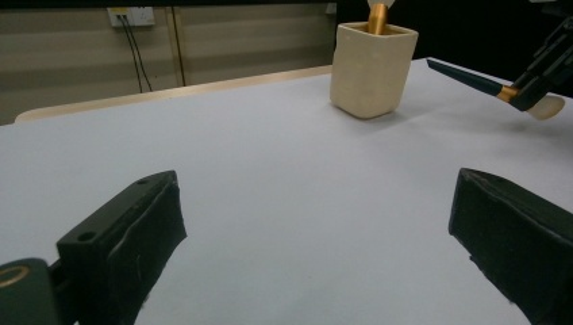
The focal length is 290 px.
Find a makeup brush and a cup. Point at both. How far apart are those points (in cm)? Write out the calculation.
Makeup brush: pixel (550, 104), depth ≈ 35.3 cm
Cup: pixel (373, 57), depth ≈ 34.3 cm
Gap across the image ≈ 22.5 cm
Depth gap = 35.3 − 34.3 = 1.0 cm
Straight-line distance = √(gap across the image² + depth gap²) = √(22.5² + 1.0²) = 22.5 cm
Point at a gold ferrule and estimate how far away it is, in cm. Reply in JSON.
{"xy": [380, 16], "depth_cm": 38.0}
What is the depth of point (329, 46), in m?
1.897
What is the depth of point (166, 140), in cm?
33.2
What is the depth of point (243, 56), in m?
1.611
